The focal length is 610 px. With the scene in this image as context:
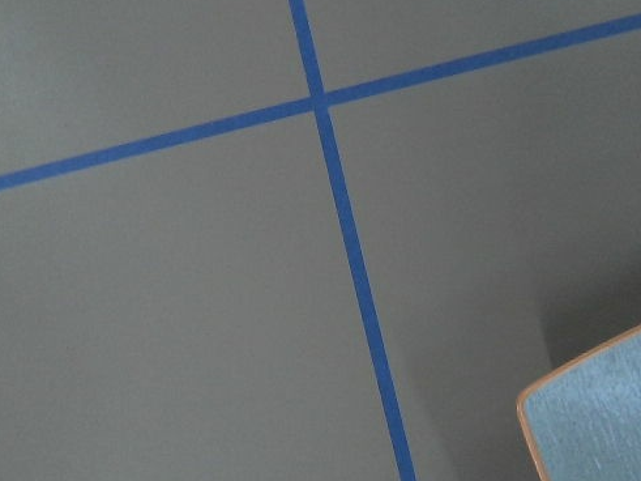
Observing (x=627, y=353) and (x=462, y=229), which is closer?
(x=627, y=353)

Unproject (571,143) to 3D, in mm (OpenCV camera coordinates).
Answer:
(167, -65, 412)

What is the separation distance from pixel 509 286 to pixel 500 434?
0.320ft

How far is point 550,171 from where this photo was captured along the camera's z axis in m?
0.411

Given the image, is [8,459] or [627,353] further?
[8,459]

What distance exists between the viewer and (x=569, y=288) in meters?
0.403

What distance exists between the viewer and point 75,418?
0.411 metres

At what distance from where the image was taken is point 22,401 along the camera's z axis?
1.356 feet

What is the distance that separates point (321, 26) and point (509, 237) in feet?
0.634

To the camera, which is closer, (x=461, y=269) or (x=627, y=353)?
(x=627, y=353)

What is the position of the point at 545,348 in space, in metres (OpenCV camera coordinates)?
(0.148, 0.071, 0.401)

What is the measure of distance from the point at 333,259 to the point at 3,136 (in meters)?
0.252

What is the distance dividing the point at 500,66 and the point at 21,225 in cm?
35.0

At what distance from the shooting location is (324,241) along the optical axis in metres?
0.414

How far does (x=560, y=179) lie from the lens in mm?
410

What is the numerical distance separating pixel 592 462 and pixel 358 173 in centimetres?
22.7

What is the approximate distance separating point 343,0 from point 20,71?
23.6 centimetres

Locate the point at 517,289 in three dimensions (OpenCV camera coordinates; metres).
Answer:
(0.131, 0.033, 0.405)

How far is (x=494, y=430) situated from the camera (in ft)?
1.305

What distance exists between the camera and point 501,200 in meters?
0.411

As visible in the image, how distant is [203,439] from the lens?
40.6 centimetres
